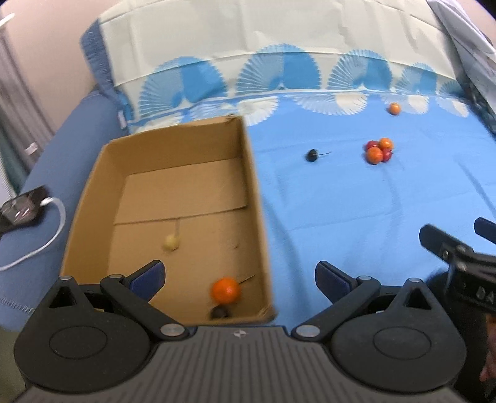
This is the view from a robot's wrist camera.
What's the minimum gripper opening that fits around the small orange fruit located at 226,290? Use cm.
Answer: Around 3.9 cm across.
